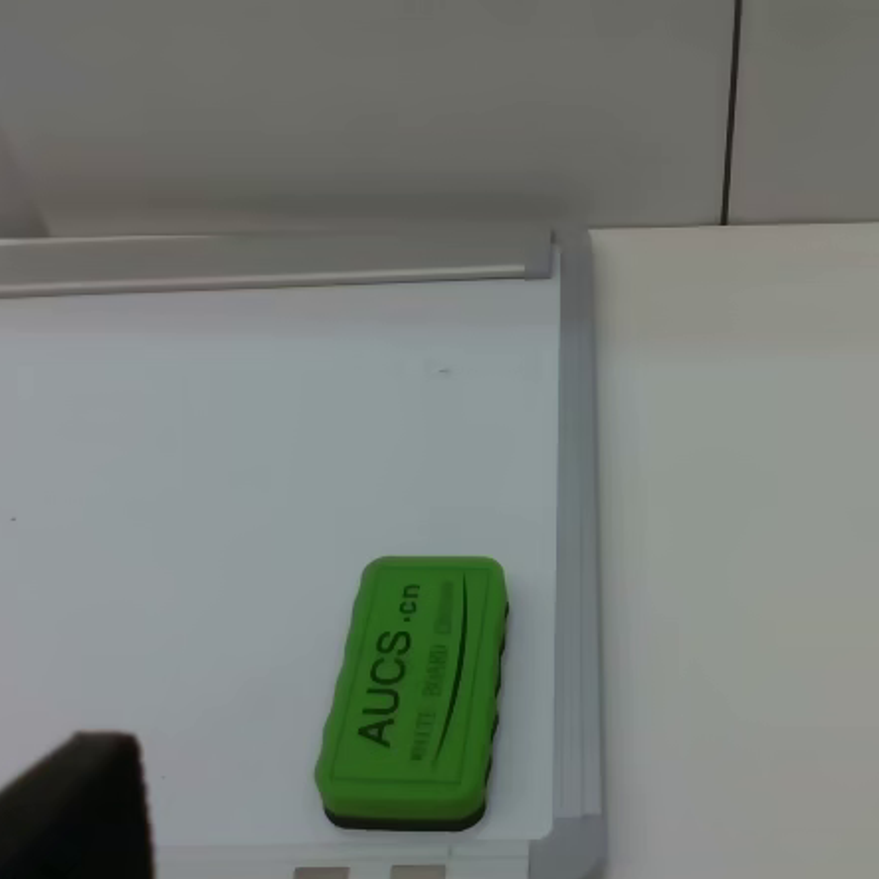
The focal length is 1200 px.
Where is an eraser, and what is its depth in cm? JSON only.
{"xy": [410, 689], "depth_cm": 42.3}
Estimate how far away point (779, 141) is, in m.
0.626
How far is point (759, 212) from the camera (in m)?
0.657
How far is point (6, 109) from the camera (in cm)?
63.0
